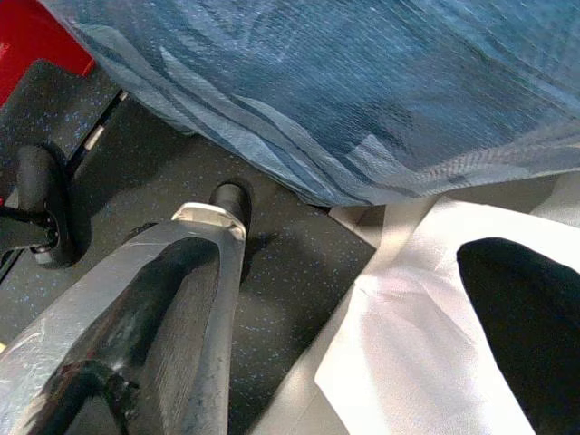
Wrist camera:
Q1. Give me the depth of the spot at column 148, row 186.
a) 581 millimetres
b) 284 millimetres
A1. a) 581 millimetres

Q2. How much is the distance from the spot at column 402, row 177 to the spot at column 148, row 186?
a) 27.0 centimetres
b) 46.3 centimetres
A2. b) 46.3 centimetres

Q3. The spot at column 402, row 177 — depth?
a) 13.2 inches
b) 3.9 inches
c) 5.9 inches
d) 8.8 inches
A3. d) 8.8 inches

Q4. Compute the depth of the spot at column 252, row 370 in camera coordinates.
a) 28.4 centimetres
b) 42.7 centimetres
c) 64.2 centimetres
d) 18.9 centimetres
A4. c) 64.2 centimetres

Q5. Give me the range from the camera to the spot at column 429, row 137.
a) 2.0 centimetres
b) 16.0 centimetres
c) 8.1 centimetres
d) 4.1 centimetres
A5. b) 16.0 centimetres

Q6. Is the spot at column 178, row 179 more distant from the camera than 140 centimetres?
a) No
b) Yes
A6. a) No

